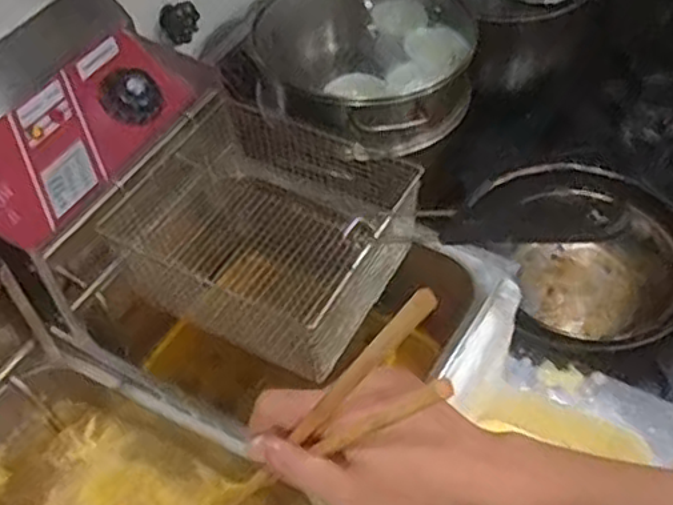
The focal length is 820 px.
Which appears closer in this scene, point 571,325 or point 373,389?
point 373,389

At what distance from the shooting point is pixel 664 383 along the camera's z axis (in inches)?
35.21

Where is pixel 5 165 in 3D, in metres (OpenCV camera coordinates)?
(-0.280, -0.073, 0.695)

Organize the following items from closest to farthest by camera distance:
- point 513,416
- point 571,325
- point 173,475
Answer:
point 173,475 < point 513,416 < point 571,325

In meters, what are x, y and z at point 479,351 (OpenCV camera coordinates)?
(0.126, 0.087, 0.721)

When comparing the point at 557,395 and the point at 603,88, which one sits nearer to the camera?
the point at 557,395

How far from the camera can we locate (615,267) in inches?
37.16

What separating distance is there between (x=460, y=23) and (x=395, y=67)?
0.091 metres

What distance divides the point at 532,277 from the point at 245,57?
0.412 meters

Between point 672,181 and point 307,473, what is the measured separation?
0.955 metres

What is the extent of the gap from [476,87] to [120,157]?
0.669 metres

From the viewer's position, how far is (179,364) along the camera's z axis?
0.794 metres

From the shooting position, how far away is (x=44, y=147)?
0.715 meters

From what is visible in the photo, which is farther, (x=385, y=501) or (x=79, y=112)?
(x=79, y=112)

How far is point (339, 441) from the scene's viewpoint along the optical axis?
45.0 centimetres

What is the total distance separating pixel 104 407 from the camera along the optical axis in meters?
0.720

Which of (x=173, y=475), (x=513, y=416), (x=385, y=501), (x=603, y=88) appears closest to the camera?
(x=385, y=501)

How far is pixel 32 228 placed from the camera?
0.683m

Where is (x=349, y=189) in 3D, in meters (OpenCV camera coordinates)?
(0.014, -0.064, 0.833)

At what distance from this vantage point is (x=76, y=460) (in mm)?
687

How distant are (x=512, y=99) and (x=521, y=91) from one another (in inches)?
0.78

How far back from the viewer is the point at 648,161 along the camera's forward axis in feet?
3.966

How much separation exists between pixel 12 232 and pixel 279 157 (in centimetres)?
28.4
